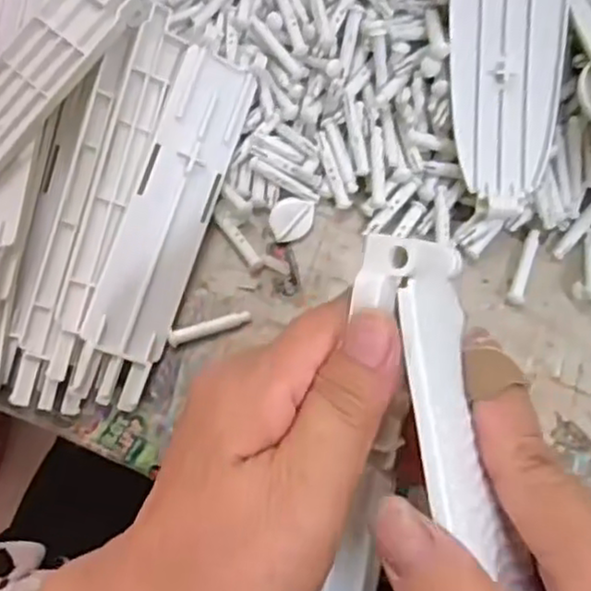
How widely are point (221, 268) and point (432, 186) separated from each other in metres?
0.111

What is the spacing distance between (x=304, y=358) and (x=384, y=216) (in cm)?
16.1

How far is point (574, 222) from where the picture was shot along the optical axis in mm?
336

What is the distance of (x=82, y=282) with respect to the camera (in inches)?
12.03

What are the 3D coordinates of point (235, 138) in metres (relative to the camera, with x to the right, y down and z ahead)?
(-0.030, -0.078, 0.336)

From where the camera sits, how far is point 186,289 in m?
0.332

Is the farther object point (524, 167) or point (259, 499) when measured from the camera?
point (524, 167)

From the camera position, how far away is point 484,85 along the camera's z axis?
1.032 feet

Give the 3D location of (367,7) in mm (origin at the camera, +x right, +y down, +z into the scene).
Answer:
(35, -143, 335)

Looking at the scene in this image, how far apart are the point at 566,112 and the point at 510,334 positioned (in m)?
0.109

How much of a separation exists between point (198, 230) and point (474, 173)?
13.3 centimetres

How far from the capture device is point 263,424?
179 millimetres

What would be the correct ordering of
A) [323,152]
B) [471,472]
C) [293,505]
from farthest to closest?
[323,152], [471,472], [293,505]

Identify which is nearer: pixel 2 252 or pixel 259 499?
pixel 259 499

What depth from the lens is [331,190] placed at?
1.107ft

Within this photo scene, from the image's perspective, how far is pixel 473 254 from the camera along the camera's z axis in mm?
330

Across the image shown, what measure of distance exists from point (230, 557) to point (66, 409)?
16.9 cm

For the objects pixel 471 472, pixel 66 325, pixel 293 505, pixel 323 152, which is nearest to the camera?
pixel 293 505

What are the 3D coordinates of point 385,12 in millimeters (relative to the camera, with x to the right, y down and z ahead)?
(44, -137, 328)

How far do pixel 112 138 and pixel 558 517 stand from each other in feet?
0.803

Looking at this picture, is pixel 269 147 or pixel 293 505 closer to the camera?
pixel 293 505

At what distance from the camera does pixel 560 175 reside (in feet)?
1.072

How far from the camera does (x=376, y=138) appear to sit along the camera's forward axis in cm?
33.4
